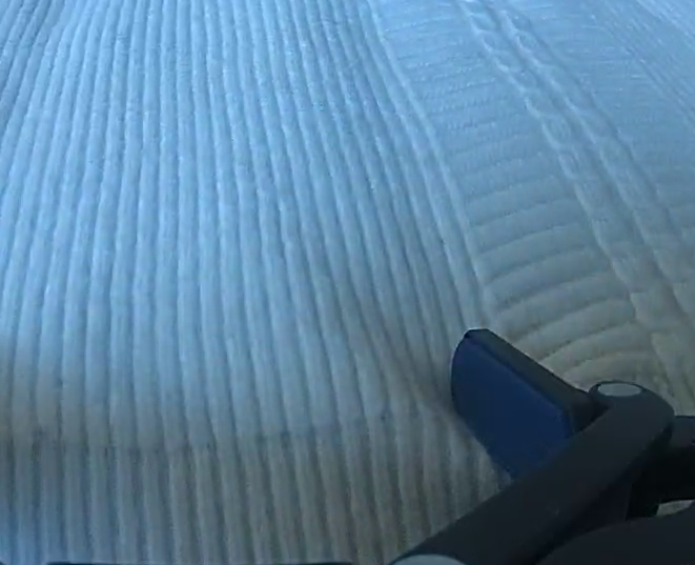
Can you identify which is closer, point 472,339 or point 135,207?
point 472,339

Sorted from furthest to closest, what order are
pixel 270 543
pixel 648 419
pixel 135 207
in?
pixel 135 207 → pixel 270 543 → pixel 648 419

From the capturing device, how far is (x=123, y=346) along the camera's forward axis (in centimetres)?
14.5

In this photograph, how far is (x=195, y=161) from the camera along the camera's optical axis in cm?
18.8

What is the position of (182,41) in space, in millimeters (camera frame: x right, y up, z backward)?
(-51, 75, -233)

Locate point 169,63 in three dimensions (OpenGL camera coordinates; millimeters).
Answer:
(-52, 64, -221)

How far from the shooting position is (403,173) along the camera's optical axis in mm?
192

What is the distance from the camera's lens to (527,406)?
0.385ft

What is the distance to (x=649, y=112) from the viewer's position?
226 mm

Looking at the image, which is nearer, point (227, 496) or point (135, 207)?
point (227, 496)

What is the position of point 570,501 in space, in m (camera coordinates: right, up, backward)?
(0.024, -0.023, -0.079)

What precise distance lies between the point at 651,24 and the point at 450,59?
0.100 meters

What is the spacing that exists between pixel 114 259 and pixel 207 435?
0.160ft

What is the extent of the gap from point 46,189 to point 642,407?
0.138 meters

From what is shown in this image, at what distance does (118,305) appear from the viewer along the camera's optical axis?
0.152 metres

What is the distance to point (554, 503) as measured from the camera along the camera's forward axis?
0.258 ft

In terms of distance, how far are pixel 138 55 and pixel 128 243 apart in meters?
0.086

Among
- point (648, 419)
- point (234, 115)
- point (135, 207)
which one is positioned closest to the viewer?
point (648, 419)

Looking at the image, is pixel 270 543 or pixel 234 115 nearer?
pixel 270 543

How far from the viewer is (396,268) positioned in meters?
0.168

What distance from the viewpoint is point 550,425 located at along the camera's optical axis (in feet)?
0.362

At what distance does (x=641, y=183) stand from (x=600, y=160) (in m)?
0.014

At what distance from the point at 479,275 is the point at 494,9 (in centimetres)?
14.3
